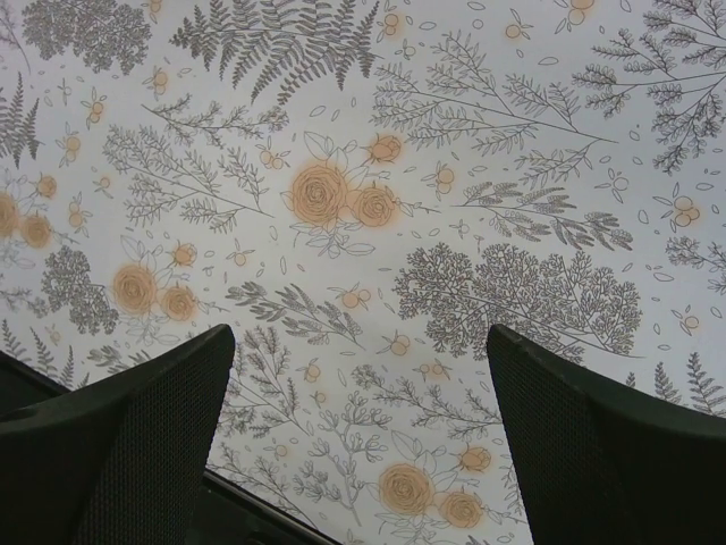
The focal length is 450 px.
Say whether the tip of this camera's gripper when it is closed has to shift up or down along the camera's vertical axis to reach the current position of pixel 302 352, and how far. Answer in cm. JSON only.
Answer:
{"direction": "down", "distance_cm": 3.6}

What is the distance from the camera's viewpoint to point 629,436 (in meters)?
0.07

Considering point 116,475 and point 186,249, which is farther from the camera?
point 186,249

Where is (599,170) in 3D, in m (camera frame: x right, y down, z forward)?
(0.146, -0.066, 0.273)

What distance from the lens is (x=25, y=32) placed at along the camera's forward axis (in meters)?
0.36

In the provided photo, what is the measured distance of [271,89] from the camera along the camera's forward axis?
31.6 centimetres

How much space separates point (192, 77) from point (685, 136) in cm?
33.2

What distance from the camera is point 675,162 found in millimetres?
264

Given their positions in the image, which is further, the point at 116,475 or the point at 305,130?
the point at 305,130

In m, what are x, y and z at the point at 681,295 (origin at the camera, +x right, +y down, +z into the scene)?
(0.194, 0.011, 0.269)

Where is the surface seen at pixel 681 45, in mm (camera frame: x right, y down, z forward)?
(186, -135, 258)

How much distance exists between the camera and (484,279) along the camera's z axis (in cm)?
29.4

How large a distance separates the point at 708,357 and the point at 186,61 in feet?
1.33

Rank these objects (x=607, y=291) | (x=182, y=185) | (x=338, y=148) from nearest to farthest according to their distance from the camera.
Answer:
1. (x=607, y=291)
2. (x=338, y=148)
3. (x=182, y=185)

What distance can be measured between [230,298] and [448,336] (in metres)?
0.16

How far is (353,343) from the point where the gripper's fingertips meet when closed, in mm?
172

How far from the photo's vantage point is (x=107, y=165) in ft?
1.15

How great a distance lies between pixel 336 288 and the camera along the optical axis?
0.32m

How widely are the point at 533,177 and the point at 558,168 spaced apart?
0.052 ft

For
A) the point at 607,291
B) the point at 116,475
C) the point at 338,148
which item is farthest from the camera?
the point at 338,148

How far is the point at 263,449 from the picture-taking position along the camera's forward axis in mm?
343

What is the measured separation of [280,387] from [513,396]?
0.24 m

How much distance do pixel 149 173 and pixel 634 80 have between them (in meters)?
0.34

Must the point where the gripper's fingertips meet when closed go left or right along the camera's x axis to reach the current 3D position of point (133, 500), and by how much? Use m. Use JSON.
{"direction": "left", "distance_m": 0.043}

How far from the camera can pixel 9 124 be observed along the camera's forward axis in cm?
36.9

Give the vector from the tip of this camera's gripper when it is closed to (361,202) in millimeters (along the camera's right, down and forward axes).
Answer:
(0, -71, 159)

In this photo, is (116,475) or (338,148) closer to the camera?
(116,475)
